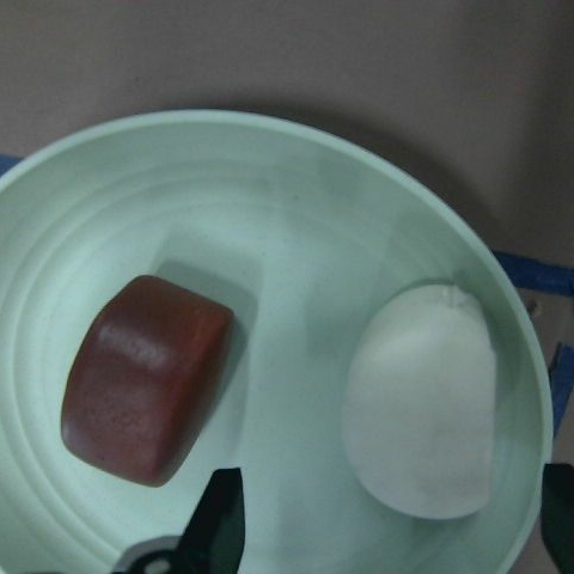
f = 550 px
(1) Splitting the image with a vertical line between the reddish-brown bun at [145, 376] and the white bun at [421, 401], is the white bun at [421, 401] in the left or right part?
Solution: right
(2) If a push sent the white bun at [421, 401] sliding away from the reddish-brown bun at [145, 376], which direction would it head from the camera's viewpoint, left or right?
Solution: right
